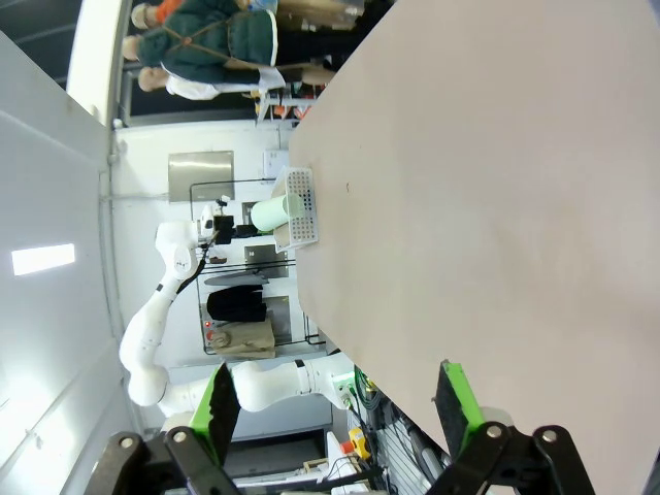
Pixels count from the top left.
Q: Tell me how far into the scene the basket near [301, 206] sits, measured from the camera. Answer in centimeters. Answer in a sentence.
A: The basket near [301, 206] sits 96.0 cm from the camera.
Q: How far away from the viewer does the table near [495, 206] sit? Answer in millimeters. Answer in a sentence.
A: The distance from the camera to the table near [495, 206] is 319 mm.
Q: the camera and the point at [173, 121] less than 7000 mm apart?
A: yes
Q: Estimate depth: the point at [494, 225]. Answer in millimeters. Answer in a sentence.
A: Seen from the camera, the point at [494, 225] lies at a depth of 324 mm.
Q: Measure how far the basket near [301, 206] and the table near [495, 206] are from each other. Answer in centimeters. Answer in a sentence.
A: The straight-line distance between the basket near [301, 206] and the table near [495, 206] is 68.7 cm.
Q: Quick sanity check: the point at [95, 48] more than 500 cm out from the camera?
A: no
